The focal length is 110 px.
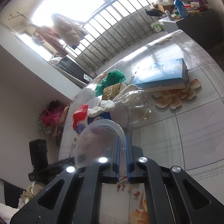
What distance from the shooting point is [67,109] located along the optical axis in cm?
126.2

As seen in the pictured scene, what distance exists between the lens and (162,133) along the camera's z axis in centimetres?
17.9

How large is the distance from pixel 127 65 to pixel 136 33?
2030 millimetres

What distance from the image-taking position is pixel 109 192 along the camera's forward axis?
7.40 inches

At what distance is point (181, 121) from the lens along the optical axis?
161mm

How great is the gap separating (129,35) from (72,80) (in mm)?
1508

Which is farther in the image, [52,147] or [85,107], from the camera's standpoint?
[52,147]

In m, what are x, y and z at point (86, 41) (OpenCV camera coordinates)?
(-0.615, -1.581, 2.003)

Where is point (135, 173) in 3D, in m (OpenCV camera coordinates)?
(0.016, 0.044, 0.066)

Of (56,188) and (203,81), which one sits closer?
(56,188)

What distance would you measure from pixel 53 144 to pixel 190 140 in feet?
5.569

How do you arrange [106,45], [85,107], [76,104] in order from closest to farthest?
[85,107] → [76,104] → [106,45]

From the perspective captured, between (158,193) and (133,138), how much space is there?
0.588 feet

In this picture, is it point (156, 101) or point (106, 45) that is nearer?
point (156, 101)

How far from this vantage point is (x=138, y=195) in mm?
145

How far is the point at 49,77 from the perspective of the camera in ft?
3.981

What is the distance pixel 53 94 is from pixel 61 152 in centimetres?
110.9

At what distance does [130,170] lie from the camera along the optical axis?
0.229 ft

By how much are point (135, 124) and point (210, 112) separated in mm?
163

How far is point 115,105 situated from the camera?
0.200 m

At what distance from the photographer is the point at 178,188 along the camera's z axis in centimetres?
4.2

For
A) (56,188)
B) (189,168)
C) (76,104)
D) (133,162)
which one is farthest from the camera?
(76,104)

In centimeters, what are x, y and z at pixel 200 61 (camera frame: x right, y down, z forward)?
(21.6, -13.2, 17.5)
